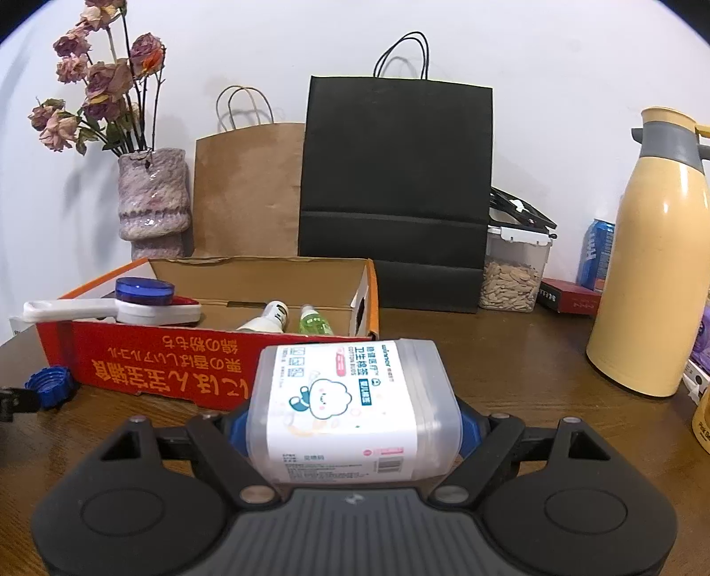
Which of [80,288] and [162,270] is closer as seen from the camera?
[80,288]

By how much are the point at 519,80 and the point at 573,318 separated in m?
0.419

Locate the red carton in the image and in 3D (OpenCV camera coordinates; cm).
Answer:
[151, 355], at (-15.0, 2.6, 20.7)

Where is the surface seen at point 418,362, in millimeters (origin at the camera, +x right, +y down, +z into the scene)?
(25, 17, 130)

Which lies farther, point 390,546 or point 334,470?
point 334,470

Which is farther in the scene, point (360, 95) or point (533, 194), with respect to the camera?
point (533, 194)

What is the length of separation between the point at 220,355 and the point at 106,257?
2.075 feet

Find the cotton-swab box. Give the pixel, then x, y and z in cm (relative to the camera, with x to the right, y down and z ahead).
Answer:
[351,410], at (-0.2, 3.1, 11.0)

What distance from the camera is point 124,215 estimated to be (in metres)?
0.418

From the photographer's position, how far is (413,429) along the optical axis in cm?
10.5

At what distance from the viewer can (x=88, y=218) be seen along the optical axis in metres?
0.551

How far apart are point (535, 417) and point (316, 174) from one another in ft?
1.236

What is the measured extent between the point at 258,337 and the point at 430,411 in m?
0.126

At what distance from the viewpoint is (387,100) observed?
36.2 cm

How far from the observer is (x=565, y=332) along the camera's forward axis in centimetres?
39.2

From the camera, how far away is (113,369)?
0.216 m

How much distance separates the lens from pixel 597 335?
307 mm

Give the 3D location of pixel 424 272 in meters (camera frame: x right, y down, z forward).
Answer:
(0.091, -0.064, 0.431)

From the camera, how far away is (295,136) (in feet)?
1.416
